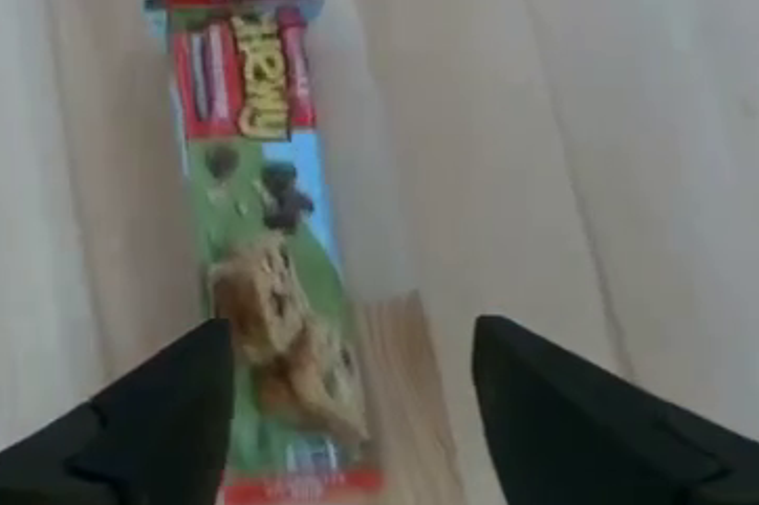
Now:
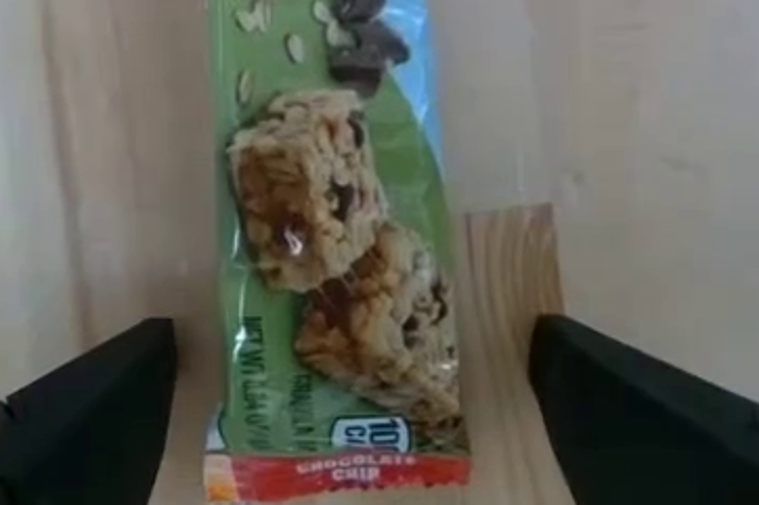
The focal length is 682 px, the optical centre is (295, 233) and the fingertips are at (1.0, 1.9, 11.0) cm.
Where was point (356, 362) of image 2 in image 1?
[297, 409]
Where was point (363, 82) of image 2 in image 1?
[286, 226]
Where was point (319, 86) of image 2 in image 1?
[259, 232]
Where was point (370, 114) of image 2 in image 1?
[291, 246]
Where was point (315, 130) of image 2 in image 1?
[259, 260]
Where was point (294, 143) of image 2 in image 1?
[247, 269]
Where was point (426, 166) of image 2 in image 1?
[331, 276]
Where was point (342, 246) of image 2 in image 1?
[282, 332]
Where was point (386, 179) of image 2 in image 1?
[306, 286]
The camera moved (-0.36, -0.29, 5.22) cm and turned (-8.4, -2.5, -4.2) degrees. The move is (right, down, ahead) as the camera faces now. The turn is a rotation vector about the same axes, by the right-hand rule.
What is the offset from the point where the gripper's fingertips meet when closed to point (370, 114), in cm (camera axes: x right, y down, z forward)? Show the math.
Same point in image 1: (291, 246)
Lens distortion: small
Corrected for the turn = (291, 246) rotated by (8.4, 2.5, 4.2) degrees = (324, 146)
Disparity in x = 324 - 370 = -46 px
Pixels from centre = 324 - 295 = 29 px
Depth = (focal length * move right - pixels from centre * move ahead) / disparity = (682 * (-0.36) - 29 * 5.22) / (-46) = (-245.52 - 151.38) / (-46) = -396.9 / (-46) = 8.6 cm
Right of the camera = (x - centre x) * depth / focal length = (370 - 295) * 8.6 / 682 = 0.9 cm
Down from the camera = (y - centre y) * depth / focal length = (114 - 233) * 8.6 / 682 = -1.5 cm
From the fingertips = (right, down, depth) - fingertips = (0.9, -1.5, 8.6) - (1.0, 1.9, 11.0) = (-0.1, -3.4, -2.4) cm
Between the fingers? no
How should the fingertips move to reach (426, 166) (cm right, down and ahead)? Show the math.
Same point in image 1: (331, 276)
Lens distortion: small
Corrected for the turn = (331, 276) rotated by (8.4, 2.5, 4.2) degrees = (361, 180)
Disparity in x = 361 - 426 = -65 px
Pixels from centre = 361 - 295 = 66 px
Depth = (focal length * move right - pixels from centre * move ahead) / disparity = (682 * (-0.36) - 66 * 5.22) / (-65) = (-245.52 - 344.52) / (-65) = -590.04 / (-65) = 9.1 cm
Right of the camera = (x - centre x) * depth / focal length = (426 - 295) * 9.1 / 682 = 1.7 cm
Down from the camera = (y - centre y) * depth / focal length = (166 - 233) * 9.1 / 682 = -0.9 cm
From the fingertips = (right, down, depth) - fingertips = (1.7, -0.9, 9.1) - (1.0, 1.9, 11.0) = (0.7, -2.8, -1.9) cm
Between the fingers? no
